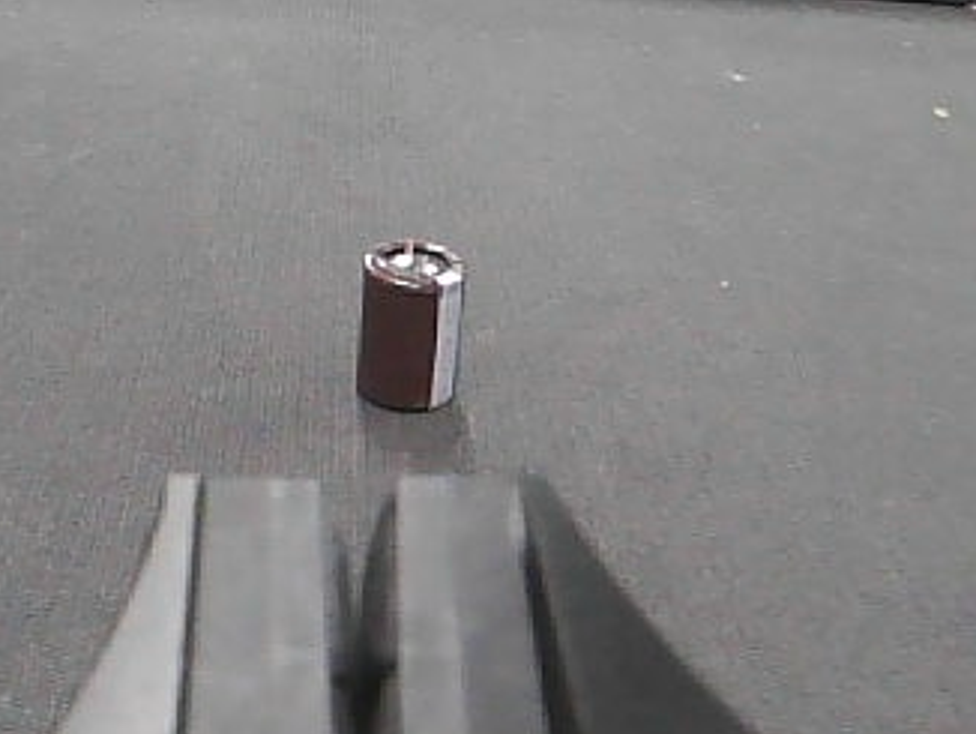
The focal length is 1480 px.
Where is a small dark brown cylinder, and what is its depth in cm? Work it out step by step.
Position in the image: (411, 331)
Edge pixels: (405, 412), (415, 241)
Apparent size = √((415 − 405)² + (412 − 241)²) = 171 px
True size ≈ 4.9 cm
Depth = focal length × true size ÷ apparent size = 1480 × 4.9 ÷ 171 = 42.4 cm
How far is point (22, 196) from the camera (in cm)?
54.5
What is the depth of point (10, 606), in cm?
33.9
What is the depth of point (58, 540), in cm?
36.2
